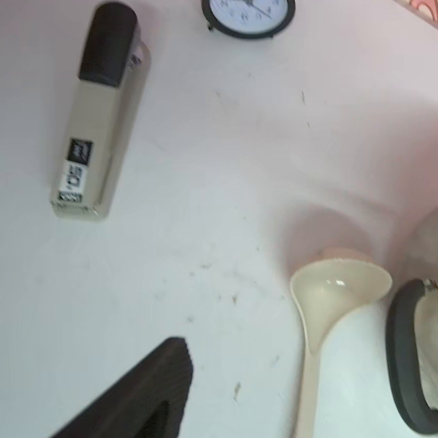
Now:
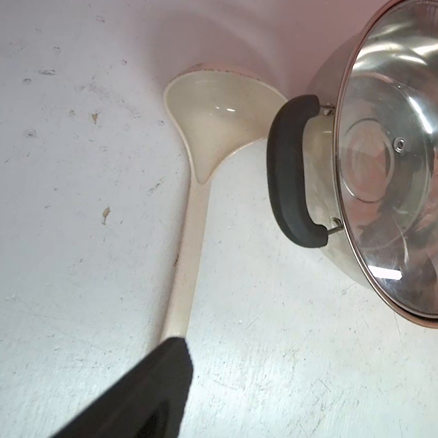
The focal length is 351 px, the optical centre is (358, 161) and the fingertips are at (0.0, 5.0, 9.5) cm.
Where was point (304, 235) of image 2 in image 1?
[422, 422]
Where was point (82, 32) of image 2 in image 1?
[230, 230]
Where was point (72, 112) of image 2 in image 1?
[219, 296]
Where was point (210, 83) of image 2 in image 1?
[326, 265]
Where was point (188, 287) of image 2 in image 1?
out of view
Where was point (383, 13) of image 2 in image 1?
out of view
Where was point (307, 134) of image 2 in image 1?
[417, 317]
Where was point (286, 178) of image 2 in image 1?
[404, 367]
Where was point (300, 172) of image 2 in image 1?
[415, 358]
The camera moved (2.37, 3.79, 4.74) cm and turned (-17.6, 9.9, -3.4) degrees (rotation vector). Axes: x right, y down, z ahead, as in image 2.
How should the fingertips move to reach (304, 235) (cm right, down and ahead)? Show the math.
Same point in image 1: (422, 422)
Lens distortion: small, but non-square pixels can throw off triangulation
Estimated depth ≈ 20.1 cm
Right of the camera ≈ -3.1 cm
Down from the camera ≈ 3.9 cm
Offset = (right, down, depth) - fingertips = (-3.1, 3.9, 20.1) - (0.0, 5.0, 9.5) = (-3.1, -1.1, 10.6) cm
If I closed now, would that point be between the fingertips? no
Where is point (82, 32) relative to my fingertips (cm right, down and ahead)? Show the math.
Same point in image 1: (230, 230)
Lens distortion: small, but non-square pixels can throw off triangulation
Estimated depth ≈ 23.7 cm
Right of the camera ≈ -18.7 cm
Down from the camera ≈ -8.2 cm
Offset = (right, down, depth) - fingertips = (-18.7, -8.2, 23.7) - (0.0, 5.0, 9.5) = (-18.7, -13.2, 14.2) cm
If I closed now, would that point be between the fingertips? no
